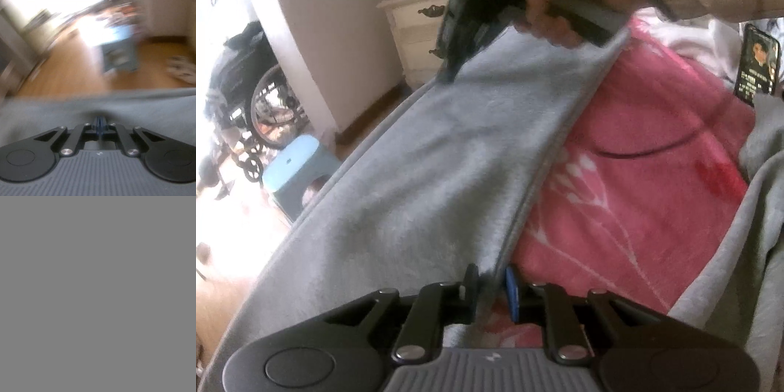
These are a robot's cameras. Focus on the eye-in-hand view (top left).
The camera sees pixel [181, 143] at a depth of 56 millimetres.
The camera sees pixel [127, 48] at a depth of 649 millimetres.
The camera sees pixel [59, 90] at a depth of 925 millimetres.
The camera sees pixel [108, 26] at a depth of 1241 millimetres.
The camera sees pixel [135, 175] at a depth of 41 millimetres.
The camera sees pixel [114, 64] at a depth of 736 millimetres.
